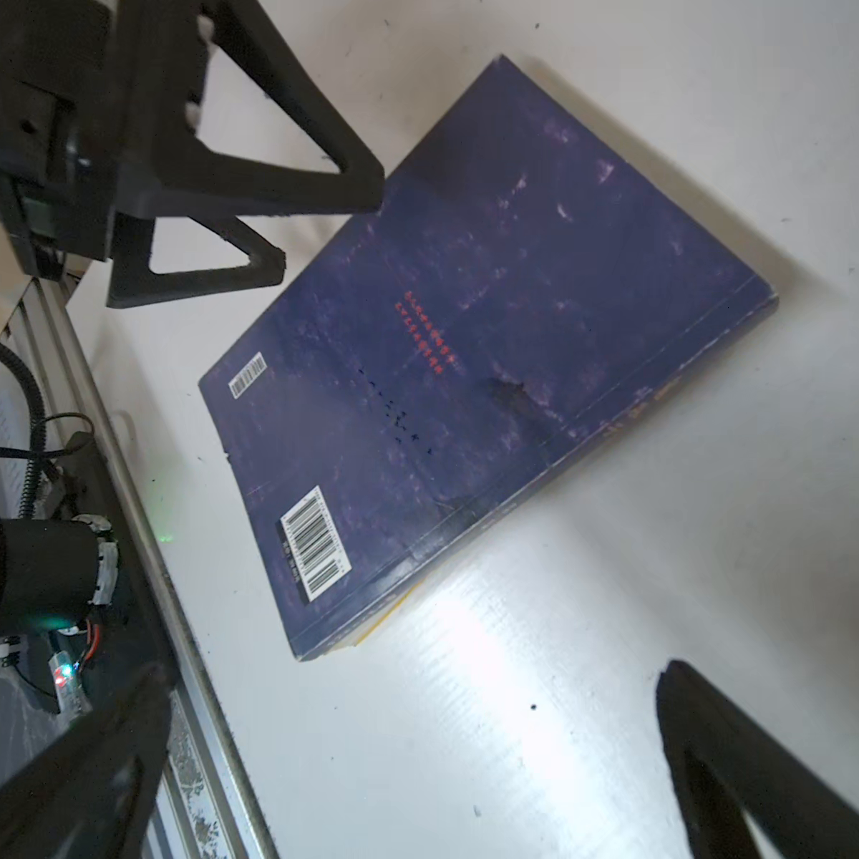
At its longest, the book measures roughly 8.0in.
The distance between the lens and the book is 7.1in.
